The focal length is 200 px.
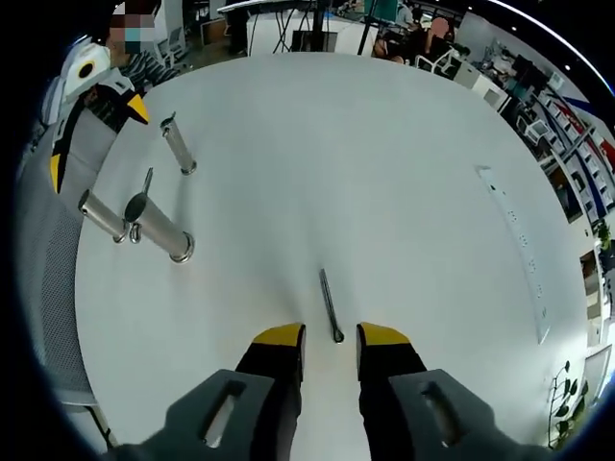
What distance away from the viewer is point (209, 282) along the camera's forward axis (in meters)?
0.13

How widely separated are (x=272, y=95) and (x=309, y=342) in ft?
0.98

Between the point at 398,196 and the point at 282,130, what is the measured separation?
0.465 ft

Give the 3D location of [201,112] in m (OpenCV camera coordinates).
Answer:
(-0.166, -0.169, 0.209)

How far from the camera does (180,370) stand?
0.10 meters

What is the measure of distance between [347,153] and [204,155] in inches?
5.91

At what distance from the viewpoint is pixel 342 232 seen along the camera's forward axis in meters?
0.16

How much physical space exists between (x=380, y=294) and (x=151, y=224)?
0.16 meters

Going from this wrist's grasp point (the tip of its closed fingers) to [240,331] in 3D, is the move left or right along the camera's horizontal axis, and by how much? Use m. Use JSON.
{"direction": "left", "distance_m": 0.057}

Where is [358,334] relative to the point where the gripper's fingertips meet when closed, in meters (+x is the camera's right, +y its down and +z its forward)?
(0.015, -0.011, -0.033)

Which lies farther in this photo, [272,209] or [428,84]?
[428,84]

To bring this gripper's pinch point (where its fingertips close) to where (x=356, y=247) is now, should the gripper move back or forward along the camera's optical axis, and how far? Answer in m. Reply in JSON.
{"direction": "forward", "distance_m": 0.027}

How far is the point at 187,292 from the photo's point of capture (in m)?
0.12

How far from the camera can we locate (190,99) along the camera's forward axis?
22.6 centimetres

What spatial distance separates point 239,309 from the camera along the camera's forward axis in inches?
4.86

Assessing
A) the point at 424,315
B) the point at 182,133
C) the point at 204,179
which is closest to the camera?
the point at 424,315

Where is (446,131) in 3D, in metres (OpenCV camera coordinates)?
(0.208, -0.172, 0.257)

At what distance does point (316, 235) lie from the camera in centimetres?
15.3

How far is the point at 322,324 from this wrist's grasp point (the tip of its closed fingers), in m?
0.004

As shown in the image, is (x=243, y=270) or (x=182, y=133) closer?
(x=243, y=270)

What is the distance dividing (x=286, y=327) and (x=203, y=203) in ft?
0.41

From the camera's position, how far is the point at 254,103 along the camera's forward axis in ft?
0.73

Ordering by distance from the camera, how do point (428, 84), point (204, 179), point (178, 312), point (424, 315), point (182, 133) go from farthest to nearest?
1. point (428, 84)
2. point (182, 133)
3. point (204, 179)
4. point (424, 315)
5. point (178, 312)

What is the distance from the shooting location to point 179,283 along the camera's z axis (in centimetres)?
12.3

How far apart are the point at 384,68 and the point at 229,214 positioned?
50.1 centimetres

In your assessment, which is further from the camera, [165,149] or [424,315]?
[165,149]

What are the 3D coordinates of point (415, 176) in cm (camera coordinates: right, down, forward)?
(10.2, -6.3, 19.5)
